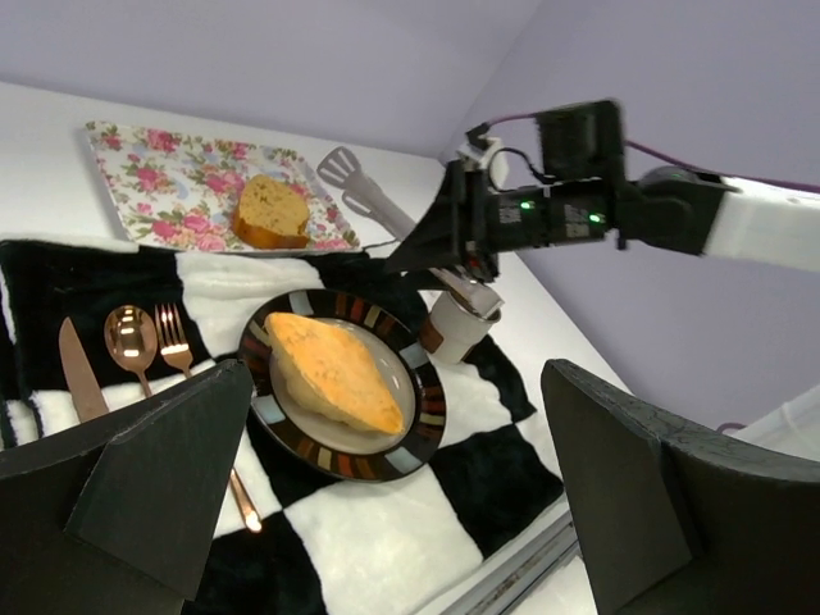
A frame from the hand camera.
How far should the end effector advance along its axis to be level with the cup located at 454,327? Measure in m. No need to be exact.
Answer:
approximately 0.27 metres
I need to line up with the bread located at 331,374. How far sideways? Measure in m. No need to be exact.
Answer:
left by 0.07 metres
lateral delta fingertips to the cup located at 454,327
Measure in m. No need to be exact.
Answer:
right by 0.05 metres
